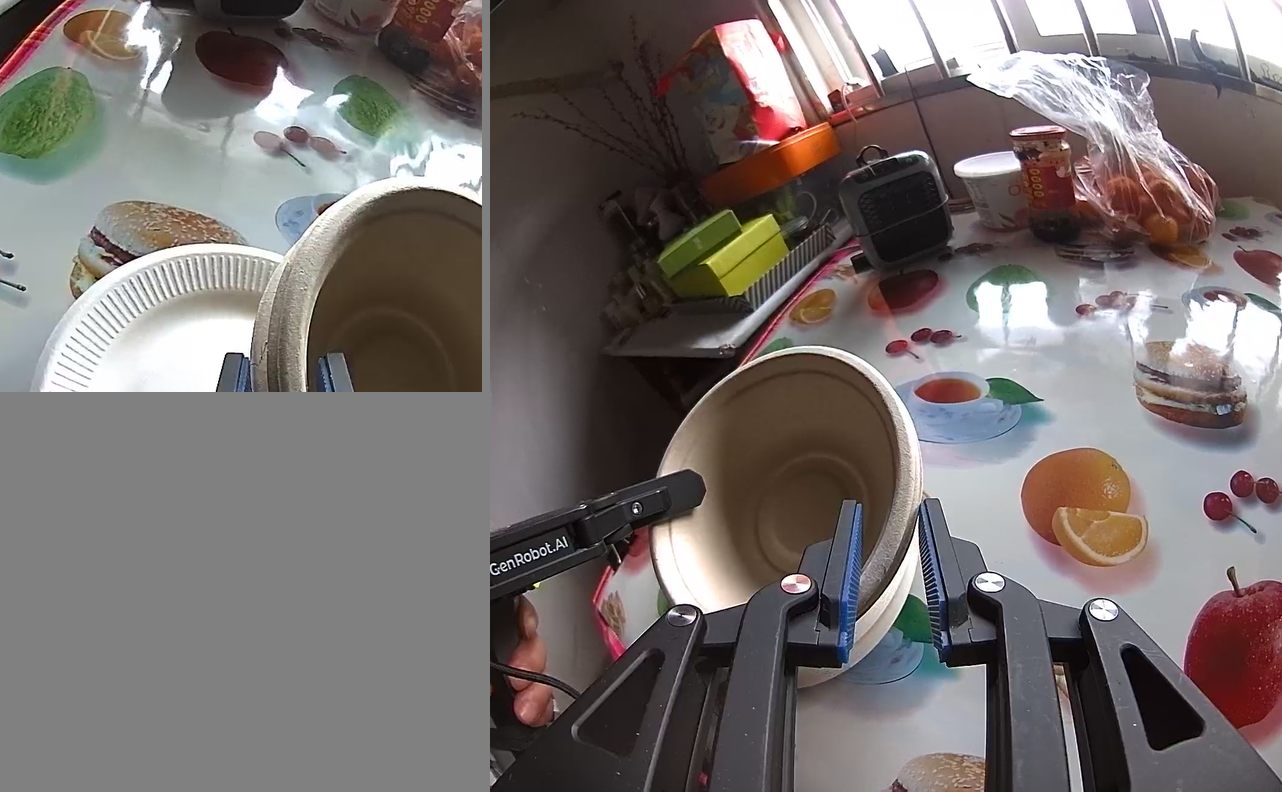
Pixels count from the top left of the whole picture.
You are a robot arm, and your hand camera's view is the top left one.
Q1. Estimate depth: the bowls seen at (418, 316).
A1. 174mm from the camera.

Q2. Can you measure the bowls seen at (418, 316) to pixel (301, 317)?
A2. Looks like 86mm.

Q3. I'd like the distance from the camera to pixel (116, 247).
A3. About 238mm from the camera.

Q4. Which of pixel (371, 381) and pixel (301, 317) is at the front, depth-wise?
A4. Pixel (301, 317).

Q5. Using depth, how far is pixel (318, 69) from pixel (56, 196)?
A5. It's about 263mm.

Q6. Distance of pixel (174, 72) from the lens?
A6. Maybe 347mm.

